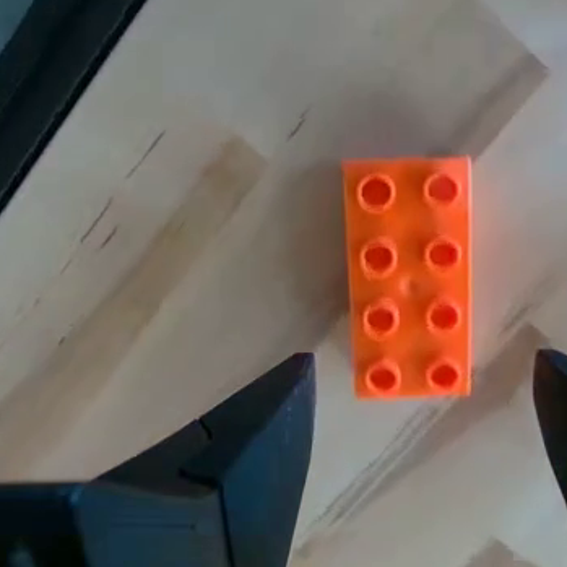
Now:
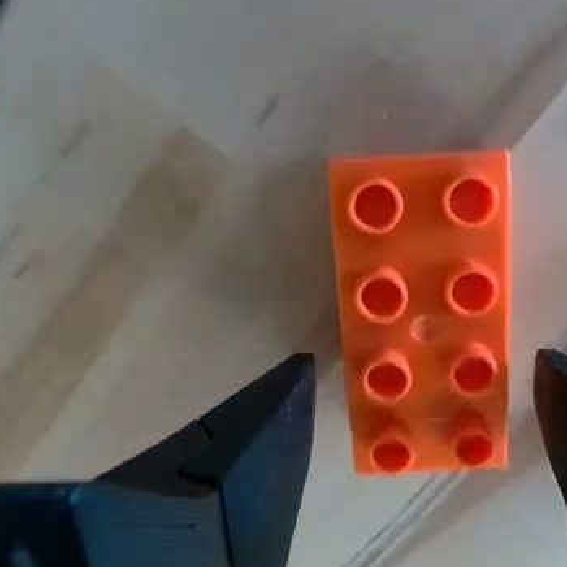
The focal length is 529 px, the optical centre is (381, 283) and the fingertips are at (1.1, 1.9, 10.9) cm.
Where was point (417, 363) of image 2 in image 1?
[403, 309]
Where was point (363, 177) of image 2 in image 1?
[368, 172]
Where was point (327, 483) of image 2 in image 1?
[332, 411]
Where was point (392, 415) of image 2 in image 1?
[384, 348]
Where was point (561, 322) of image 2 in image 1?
[514, 291]
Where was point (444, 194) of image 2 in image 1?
[424, 186]
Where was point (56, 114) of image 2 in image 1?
[142, 124]
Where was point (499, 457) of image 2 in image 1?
[464, 384]
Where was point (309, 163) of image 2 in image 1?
[326, 164]
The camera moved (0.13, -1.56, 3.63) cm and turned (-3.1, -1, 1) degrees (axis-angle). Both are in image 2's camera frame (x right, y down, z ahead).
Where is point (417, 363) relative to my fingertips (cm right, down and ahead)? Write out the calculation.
In image 1: (403, 309)
Lens distortion: small
With the camera's turn undone = (403, 309) rotated by (3.1, 1, -1) degrees = (412, 280)
Parallax in y = 280 - 363 = -83 px
Pixels from centre = 280 - 283 = -3 px
Depth = (focal length * move down - pixels from centre * move ahead) / parallax = (529 * (-1.56) - (-3) * 3.63) / (-83) = (-825.24 - (-10.89)) / (-83) = -814.35 / (-83) = 9.8 cm
Right of the camera = (x - centre x) * depth / focal length = (417 - 381) * 9.8 / 529 = 0.7 cm
Down from the camera = (y - centre y) * depth / focal length = (363 - 283) * 9.8 / 529 = 1.5 cm
Offset = (right, down, depth) - fingertips = (0.7, 1.5, 9.8) - (1.1, 1.9, 10.9) = (-0.4, -0.4, -1.1) cm
Between the fingers? yes
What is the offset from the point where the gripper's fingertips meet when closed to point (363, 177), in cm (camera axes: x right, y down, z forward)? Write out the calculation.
In image 1: (368, 172)
Lens distortion: small
With the camera's turn undone = (368, 172) rotated by (3.1, 1, -1) degrees = (375, 142)
Parallax in y = 142 - 177 = -35 px
Pixels from centre = 142 - 283 = -141 px
Depth = (focal length * move down - pixels from centre * move ahead) / parallax = (529 * (-1.56) - (-141) * 3.63) / (-35) = (-825.24 - (-511.83)) / (-35) = -313.41 / (-35) = 9.0 cm
Right of the camera = (x - centre x) * depth / focal length = (363 - 381) * 9.0 / 529 = -0.3 cm
Down from the camera = (y - centre y) * depth / focal length = (177 - 283) * 9.0 / 529 = -1.8 cm
Offset = (right, down, depth) - fingertips = (-0.3, -1.8, 9.0) - (1.1, 1.9, 10.9) = (-1.4, -3.7, -1.9) cm
Between the fingers? no
